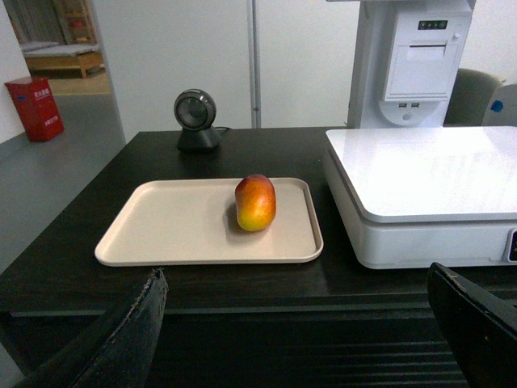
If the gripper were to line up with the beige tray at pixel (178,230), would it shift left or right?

left

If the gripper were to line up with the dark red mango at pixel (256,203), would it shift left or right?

left

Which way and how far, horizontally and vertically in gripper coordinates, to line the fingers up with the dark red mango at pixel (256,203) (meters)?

left: 0.022 / down: 0.160

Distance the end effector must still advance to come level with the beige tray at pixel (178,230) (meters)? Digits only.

0.316

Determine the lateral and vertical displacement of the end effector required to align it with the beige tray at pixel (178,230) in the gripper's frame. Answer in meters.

left: 0.137 / down: 0.211

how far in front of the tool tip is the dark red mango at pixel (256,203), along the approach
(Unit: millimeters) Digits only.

310

